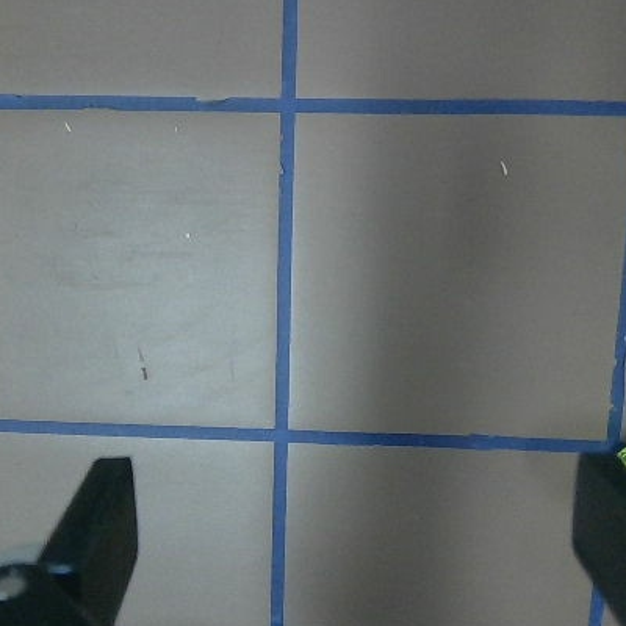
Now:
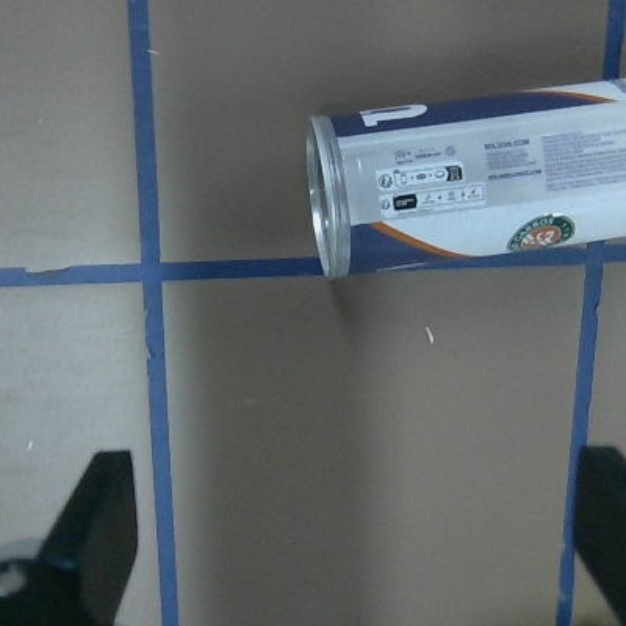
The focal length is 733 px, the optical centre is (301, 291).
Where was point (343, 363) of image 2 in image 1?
[431, 186]
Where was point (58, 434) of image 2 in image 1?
[209, 231]
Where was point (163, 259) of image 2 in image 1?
[297, 95]
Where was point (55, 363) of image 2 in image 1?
[212, 174]
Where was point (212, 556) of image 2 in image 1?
[319, 343]
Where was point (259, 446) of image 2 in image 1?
[361, 252]
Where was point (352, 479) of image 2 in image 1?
[435, 286]
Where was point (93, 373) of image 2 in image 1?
[238, 183]
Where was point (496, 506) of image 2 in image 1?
[556, 319]
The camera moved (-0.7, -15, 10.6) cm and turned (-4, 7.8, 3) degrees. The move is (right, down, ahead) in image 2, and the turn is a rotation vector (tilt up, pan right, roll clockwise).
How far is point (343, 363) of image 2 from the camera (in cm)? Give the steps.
Match in image 1: (431, 186)
Lens distortion: small
Without the rotation = (431, 186) rotated by (4, -7.8, -3) degrees = (324, 131)
Parallax in y = 131 - 363 = -232 px
Pixels from centre = 131 - 291 = -160 px
Depth = (focal length × move down - pixels from centre × move ahead) / parallax = (733 × (-15) - (-160) × 10.6) / (-232) = (-10995 - (-1696)) / (-232) = -9299 / (-232) = 40.1 cm
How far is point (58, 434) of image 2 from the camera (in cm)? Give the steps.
Match in image 1: (209, 231)
Lens distortion: small
Without the rotation = (209, 231) rotated by (4, -7.8, -3) degrees = (100, 184)
Parallax in y = 184 - 434 = -250 px
Pixels from centre = 184 - 291 = -107 px
Depth = (focal length × move down - pixels from centre × move ahead) / parallax = (733 × (-15) - (-107) × 10.6) / (-250) = (-10995 - (-1134.2)) / (-250) = -9860.8 / (-250) = 39.4 cm
